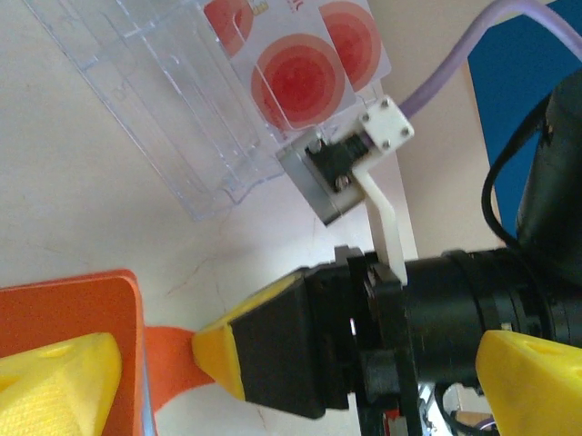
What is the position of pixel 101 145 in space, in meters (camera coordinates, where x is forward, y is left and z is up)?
(0.176, 0.094, 0.036)

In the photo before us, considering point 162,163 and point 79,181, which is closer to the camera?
point 79,181

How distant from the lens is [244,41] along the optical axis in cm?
20.4

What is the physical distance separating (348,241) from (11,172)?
30.4 centimetres

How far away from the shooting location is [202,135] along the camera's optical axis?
0.769ft

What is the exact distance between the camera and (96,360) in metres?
0.085

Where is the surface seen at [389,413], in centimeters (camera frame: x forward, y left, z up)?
(12.4, -3.4, -6.9)

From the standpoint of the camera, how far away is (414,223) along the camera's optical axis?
2.199 ft

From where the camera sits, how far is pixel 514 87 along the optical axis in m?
0.565

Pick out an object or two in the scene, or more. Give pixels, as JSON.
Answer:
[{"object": "holder", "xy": [64, 309]}, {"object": "clear plastic tray", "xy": [164, 100]}]

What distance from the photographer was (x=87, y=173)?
0.551ft

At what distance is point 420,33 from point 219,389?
2.142 feet

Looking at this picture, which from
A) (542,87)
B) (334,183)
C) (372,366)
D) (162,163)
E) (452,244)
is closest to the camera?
(372,366)

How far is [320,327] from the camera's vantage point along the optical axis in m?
0.151

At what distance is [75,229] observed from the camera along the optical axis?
0.523 feet

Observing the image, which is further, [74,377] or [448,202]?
[448,202]

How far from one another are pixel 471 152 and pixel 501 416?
0.604m

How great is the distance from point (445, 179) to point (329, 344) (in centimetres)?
56.1
